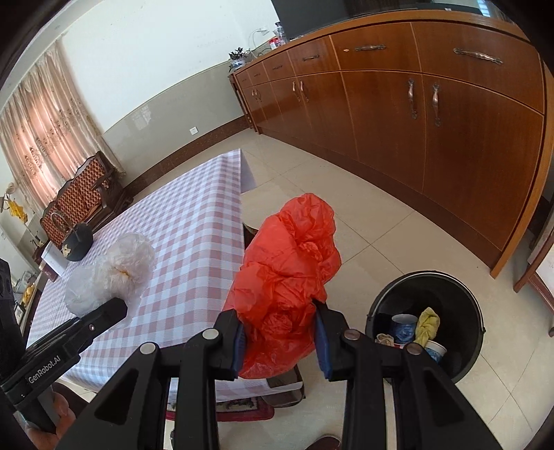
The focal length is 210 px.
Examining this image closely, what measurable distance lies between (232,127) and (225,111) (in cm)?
24.2

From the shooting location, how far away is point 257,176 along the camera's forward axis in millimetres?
1403

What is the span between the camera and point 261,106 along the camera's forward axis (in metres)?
1.59

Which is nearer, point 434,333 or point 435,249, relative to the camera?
point 434,333

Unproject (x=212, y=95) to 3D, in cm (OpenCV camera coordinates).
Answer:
(-81.8, -175.2, 207.2)

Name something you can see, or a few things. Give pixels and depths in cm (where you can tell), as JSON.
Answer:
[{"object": "red bag", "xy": [287, 277], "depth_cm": 9.3}, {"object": "yellow rag", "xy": [427, 323], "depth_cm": 37.4}, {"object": "bin", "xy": [460, 287]}, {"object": "kettle", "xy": [76, 240]}]

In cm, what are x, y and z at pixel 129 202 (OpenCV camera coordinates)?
(-185.8, -45.2, 214.6)

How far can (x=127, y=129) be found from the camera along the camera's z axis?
186.4 cm

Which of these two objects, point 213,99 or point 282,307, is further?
point 213,99

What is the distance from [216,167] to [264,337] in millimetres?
451

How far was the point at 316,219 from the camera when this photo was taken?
4.20 inches

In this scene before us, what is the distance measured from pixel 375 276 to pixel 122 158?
293.4 cm

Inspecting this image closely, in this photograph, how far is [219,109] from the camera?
2.22 m

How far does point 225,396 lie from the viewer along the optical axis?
6.06 inches

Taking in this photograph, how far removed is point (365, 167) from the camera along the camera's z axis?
3.060ft

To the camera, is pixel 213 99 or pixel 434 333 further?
pixel 213 99

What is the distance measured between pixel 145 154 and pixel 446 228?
296.5 centimetres

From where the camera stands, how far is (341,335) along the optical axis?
7.7cm
